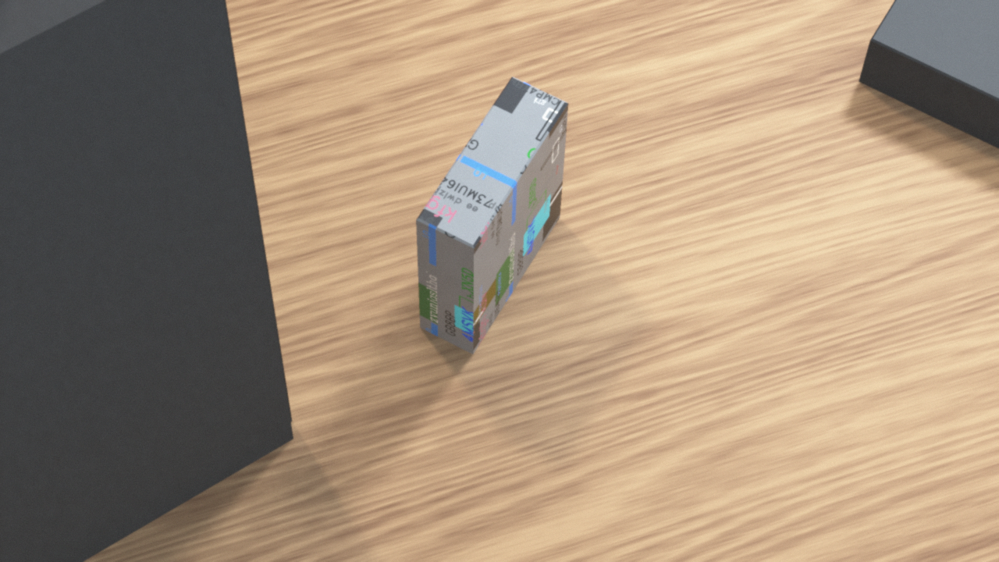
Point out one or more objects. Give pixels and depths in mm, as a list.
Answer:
- box (491, 215): 832 mm

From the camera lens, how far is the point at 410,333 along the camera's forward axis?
2.976 ft

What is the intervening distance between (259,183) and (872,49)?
10.32 inches

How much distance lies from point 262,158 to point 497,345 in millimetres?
132

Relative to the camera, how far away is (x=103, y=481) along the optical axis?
0.816 meters

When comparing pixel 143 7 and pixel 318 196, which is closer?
pixel 143 7

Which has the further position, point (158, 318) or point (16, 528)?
point (16, 528)

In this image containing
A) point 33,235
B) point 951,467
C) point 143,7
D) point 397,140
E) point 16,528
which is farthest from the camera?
point 397,140

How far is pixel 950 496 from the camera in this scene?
2.876 feet

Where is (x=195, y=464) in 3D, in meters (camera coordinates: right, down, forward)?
(-0.114, 0.069, 0.850)

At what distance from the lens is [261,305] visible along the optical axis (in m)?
0.781

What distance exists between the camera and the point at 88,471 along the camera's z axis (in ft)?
2.634

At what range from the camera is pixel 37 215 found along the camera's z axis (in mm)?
656

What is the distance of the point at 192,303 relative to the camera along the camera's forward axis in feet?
2.465

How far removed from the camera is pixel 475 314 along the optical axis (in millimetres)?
875

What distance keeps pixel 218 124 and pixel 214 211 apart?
1.79 inches

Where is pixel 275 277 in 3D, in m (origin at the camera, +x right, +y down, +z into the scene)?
(-0.091, -0.001, 0.918)

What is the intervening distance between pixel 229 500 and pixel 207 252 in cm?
16.9
